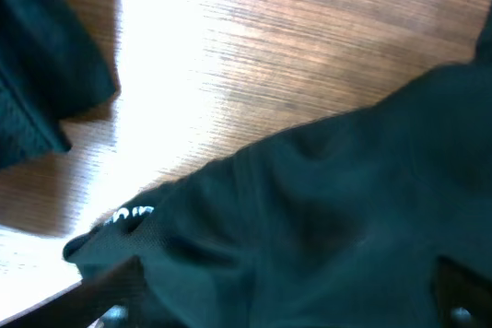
With respect to the gripper tips, the lateral displacement of the dark garment at (291,240) is 0.1cm right.
The approach depth from the fingertips to the dark garment at (291,240) is about 3.8cm.
